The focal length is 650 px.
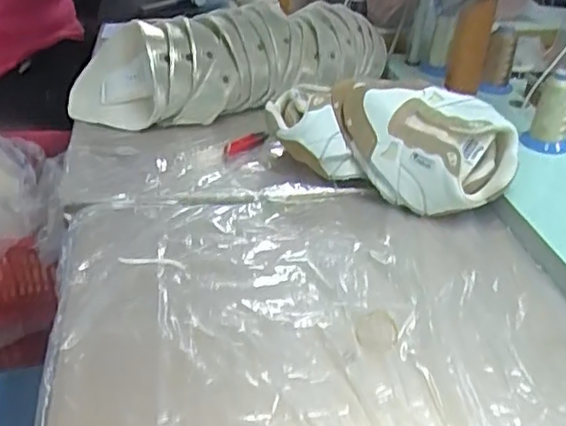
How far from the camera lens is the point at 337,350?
2.027 ft

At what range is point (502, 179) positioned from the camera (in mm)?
795

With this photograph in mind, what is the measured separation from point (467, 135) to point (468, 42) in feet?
0.611

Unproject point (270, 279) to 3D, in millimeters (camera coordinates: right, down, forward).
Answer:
(-14, 72, 707)

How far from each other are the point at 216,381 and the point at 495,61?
0.784 metres

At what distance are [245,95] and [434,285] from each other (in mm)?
467

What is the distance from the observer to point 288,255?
2.440ft

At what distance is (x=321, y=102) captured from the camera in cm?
86.7

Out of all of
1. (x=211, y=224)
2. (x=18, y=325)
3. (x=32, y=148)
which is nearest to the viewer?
(x=211, y=224)

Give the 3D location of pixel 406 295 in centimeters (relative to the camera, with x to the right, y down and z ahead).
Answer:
(13.2, 8.8, 69.0)

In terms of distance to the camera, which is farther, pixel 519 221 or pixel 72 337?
pixel 519 221

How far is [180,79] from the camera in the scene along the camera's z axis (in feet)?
3.176

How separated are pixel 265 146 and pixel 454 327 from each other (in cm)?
42.4

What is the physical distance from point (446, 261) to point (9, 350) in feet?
2.808

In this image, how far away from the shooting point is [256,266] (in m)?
0.725

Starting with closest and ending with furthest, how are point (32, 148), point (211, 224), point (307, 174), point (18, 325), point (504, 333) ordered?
point (504, 333) < point (211, 224) < point (307, 174) < point (18, 325) < point (32, 148)

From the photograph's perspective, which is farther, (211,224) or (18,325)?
(18,325)

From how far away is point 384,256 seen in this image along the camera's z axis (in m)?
0.749

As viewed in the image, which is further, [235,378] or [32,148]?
[32,148]

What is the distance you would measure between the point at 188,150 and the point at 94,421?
0.477 metres

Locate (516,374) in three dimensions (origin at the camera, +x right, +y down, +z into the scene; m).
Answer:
(0.215, 0.148, 0.594)

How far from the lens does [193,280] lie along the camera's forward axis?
2.277 feet

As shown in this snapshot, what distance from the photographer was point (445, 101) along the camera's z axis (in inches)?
34.05
